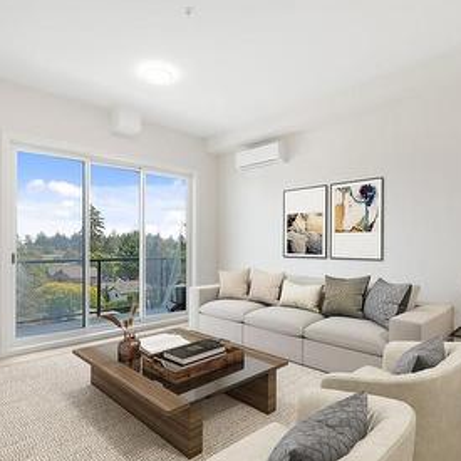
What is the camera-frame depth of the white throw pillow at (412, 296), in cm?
332.2
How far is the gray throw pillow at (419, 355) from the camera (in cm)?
174.4
